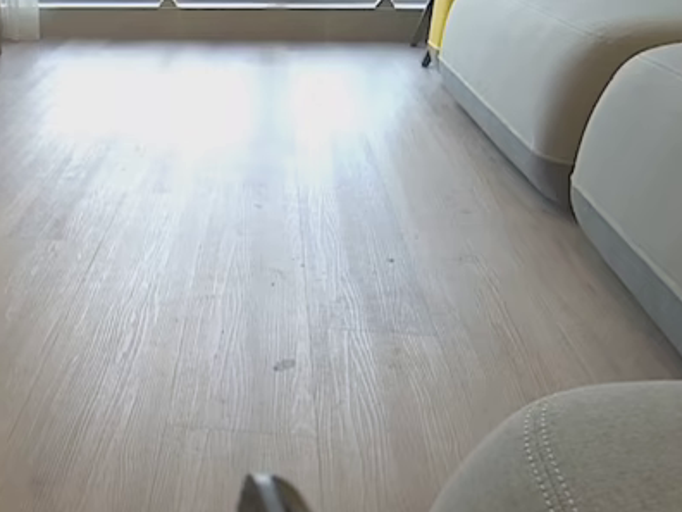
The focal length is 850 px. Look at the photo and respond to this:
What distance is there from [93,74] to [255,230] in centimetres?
142.4

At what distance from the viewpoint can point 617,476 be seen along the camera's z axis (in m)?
0.426

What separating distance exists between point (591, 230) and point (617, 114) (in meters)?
0.173

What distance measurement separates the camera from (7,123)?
2.172 metres

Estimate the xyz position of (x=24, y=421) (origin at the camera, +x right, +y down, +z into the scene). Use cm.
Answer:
(-35.6, 19.1, 94.1)

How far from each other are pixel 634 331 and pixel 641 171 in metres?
0.220

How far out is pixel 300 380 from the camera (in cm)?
110.7

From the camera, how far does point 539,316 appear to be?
135.1 cm

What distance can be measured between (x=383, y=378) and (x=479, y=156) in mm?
1038

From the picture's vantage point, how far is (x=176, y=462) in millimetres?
909

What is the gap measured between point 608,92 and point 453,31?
1024 mm

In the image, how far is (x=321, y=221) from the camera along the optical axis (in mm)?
1643

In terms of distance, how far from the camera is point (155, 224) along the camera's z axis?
1567 mm

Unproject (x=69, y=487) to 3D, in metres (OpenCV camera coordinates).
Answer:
(-0.270, 0.239, 0.843)

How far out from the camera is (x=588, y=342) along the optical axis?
1.294m

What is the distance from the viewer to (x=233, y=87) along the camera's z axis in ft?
8.664

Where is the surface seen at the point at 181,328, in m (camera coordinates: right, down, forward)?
(-0.214, 0.100, 1.197)

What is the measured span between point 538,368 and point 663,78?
0.446 m
